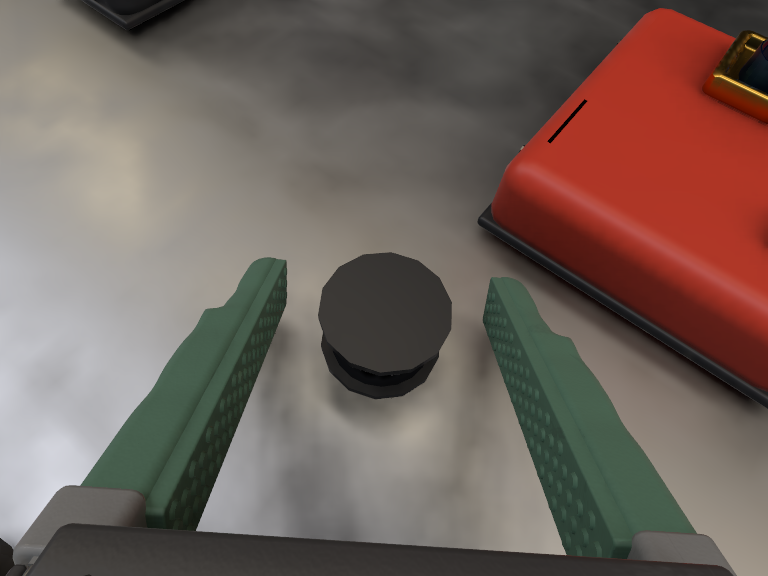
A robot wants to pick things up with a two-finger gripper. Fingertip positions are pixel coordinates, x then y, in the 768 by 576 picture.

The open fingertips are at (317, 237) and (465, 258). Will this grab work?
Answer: No

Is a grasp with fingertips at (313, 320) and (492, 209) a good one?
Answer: No

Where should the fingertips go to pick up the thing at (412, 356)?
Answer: [[289, 320], [474, 349]]

